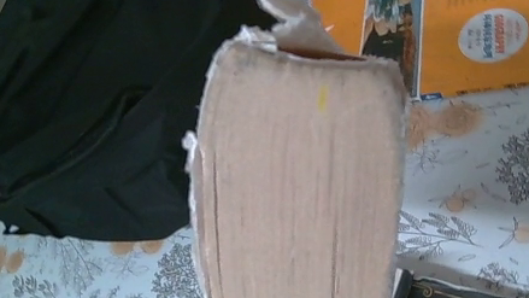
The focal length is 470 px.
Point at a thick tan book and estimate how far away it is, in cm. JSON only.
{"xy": [301, 246], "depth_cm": 5.5}
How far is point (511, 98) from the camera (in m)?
0.337
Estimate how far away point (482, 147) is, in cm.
33.2
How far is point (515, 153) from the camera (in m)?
0.319
